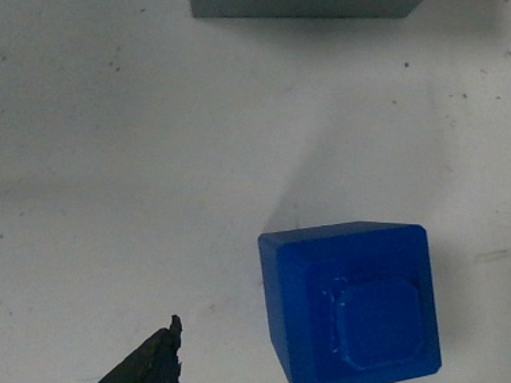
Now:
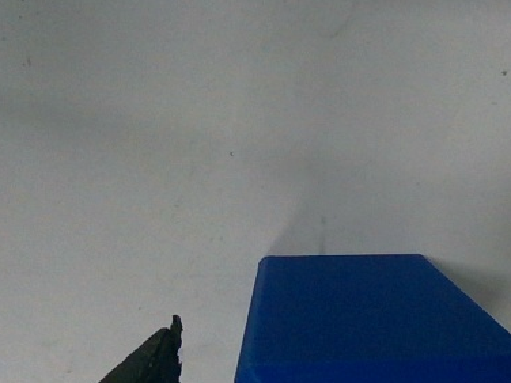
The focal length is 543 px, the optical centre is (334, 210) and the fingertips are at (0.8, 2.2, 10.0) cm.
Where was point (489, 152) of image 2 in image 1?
[393, 152]
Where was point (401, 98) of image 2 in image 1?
[333, 125]
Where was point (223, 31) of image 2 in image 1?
[218, 96]
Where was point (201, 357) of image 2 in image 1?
[227, 308]
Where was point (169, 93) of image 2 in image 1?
[188, 136]
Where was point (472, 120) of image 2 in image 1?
[379, 133]
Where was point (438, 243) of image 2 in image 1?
[370, 212]
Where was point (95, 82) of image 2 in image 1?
[141, 135]
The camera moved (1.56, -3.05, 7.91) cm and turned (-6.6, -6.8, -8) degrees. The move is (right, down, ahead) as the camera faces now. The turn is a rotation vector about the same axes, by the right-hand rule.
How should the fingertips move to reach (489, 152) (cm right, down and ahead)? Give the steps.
In image 1: (393, 152)
Lens distortion: small
Without the rotation = (393, 152) rotated by (6.6, 6.8, 8) degrees = (473, 100)
Parallax in y = 100 - 152 = -52 px
Pixels from centre = 100 - 210 = -110 px
Depth = (focal length * move down - pixels from centre * move ahead) / parallax = (543 * (-3.05) - (-110) * 7.91) / (-52) = (-1656.15 - (-870.1)) / (-52) = -786.05 / (-52) = 15.1 cm
Right of the camera = (x - centre x) * depth / focal length = (489 - 334) * 15.1 / 543 = 4.3 cm
Down from the camera = (y - centre y) * depth / focal length = (152 - 210) * 15.1 / 543 = -1.6 cm
Offset = (right, down, depth) - fingertips = (4.3, -1.6, 15.1) - (0.8, 2.2, 10.0) = (3.5, -3.8, 5.1) cm
If I closed now, would that point be between the fingertips? no
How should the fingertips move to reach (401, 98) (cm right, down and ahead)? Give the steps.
In image 1: (333, 125)
Lens distortion: small
Without the rotation = (333, 125) rotated by (6.6, 6.8, 8) degrees = (415, 64)
Parallax in y = 64 - 98 = -34 px
Pixels from centre = 64 - 210 = -146 px
Depth = (focal length * move down - pixels from centre * move ahead) / parallax = (543 * (-3.05) - (-146) * 7.91) / (-34) = (-1656.15 - (-1154.86)) / (-34) = -501.29 / (-34) = 14.7 cm
Right of the camera = (x - centre x) * depth / focal length = (401 - 334) * 14.7 / 543 = 1.8 cm
Down from the camera = (y - centre y) * depth / focal length = (98 - 210) * 14.7 / 543 = -3.0 cm
Offset = (right, down, depth) - fingertips = (1.8, -3.0, 14.7) - (0.8, 2.2, 10.0) = (1.0, -5.2, 4.7) cm
If I closed now, would that point be between the fingertips? no
